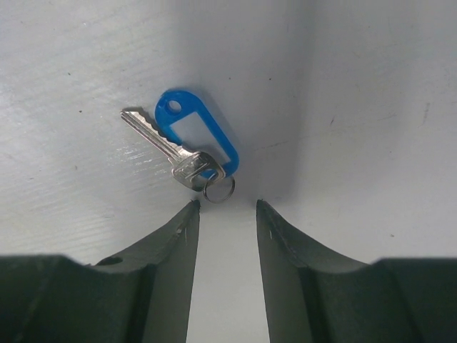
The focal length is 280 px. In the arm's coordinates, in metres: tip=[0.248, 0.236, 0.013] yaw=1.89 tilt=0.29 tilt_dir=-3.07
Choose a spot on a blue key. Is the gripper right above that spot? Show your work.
Blue key: at (193, 146)
Spot straight below the gripper: (226, 205)
Offset right in the image ≈ -0.014 m
Offset up in the image ≈ 0.037 m
Image right, in the arm's axes = (cos(yaw), sin(yaw)) = (cos(1.89), sin(1.89)) = (-0.314, 0.949)
Image up, in the arm's axes = (-sin(yaw), cos(yaw)) = (-0.949, -0.314)
Move = offset right × image right + offset up × image up = -0.014 × (-0.314, 0.949) + 0.037 × (-0.949, -0.314) = (-0.031, -0.025) m
Target = tip + move = (0.248, 0.236) + (-0.031, -0.025) = (0.217, 0.211) m
Distance to move = √((-0.031)² + (-0.025)²) = 0.040 m
Lined up (within 0.02 m)? 0.040 ≥ 0.02, so no
